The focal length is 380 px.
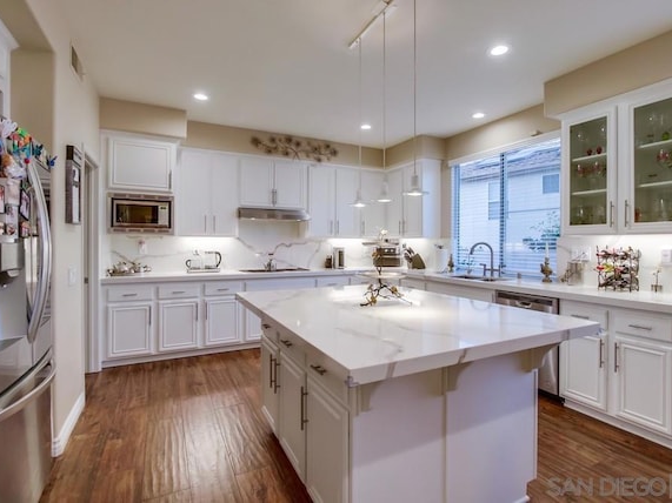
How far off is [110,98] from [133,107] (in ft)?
0.68

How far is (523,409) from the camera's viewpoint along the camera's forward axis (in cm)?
178

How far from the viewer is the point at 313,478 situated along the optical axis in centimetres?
179

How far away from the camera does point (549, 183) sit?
375 centimetres

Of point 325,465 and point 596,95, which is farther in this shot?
point 596,95

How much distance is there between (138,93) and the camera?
3716mm

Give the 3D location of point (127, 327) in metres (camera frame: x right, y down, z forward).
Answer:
(-2.12, 0.78, 3.95)

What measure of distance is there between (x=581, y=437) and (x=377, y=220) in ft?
12.5

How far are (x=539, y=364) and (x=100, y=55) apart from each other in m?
3.67

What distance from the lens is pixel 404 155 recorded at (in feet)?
17.3

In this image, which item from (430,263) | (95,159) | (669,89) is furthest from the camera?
(430,263)

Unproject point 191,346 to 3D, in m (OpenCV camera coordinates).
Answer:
(-1.60, 1.05, 4.25)

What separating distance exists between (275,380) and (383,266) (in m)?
0.97

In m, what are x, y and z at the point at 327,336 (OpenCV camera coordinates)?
(-0.03, 0.34, 1.50)

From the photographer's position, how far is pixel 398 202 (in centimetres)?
546

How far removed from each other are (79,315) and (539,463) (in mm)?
3253

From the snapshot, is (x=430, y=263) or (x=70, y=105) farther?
(x=430, y=263)

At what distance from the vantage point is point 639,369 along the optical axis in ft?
7.90

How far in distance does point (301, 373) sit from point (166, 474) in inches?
41.0

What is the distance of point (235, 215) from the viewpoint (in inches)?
186

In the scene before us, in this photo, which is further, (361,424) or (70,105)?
(70,105)

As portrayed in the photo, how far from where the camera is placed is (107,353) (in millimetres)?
3896

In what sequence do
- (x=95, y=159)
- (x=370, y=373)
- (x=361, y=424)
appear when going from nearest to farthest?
(x=370, y=373) < (x=361, y=424) < (x=95, y=159)
